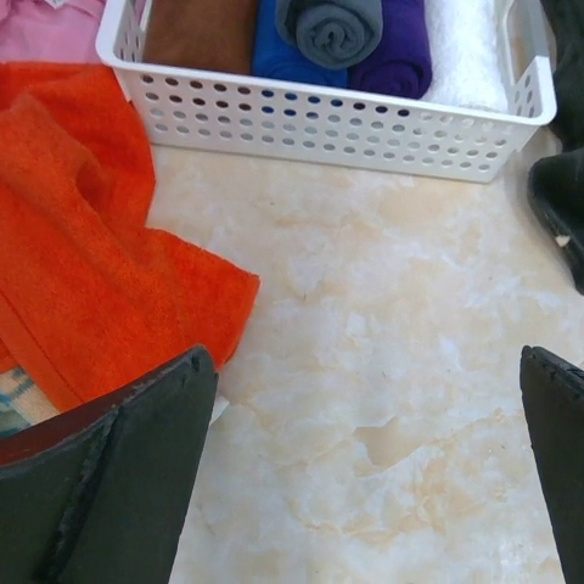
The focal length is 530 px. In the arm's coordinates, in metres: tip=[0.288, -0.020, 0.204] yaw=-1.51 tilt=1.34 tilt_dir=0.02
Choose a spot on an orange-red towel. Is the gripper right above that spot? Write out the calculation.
Orange-red towel: pixel (68, 292)
Spot straight below the gripper: (320, 462)
Error right in the image ≈ -0.140 m
Error up in the image ≈ 0.073 m
Image right, in the arm's axes = (cos(yaw), sin(yaw)) = (cos(-1.51), sin(-1.51)) = (0.061, -0.998)
Image up, in the arm's axes = (-sin(yaw), cos(yaw)) = (0.998, 0.061)
Move = error right × image right + error up × image up = -0.140 × (0.061, -0.998) + 0.073 × (0.998, 0.061) = (0.064, 0.144) m
Target = tip + move = (0.288, -0.020) + (0.064, 0.144) = (0.352, 0.124) m
Length of the move = √(0.064² + 0.144²) = 0.158 m
Lined up (within 0.02 m)? 0.158 ≥ 0.02, so no
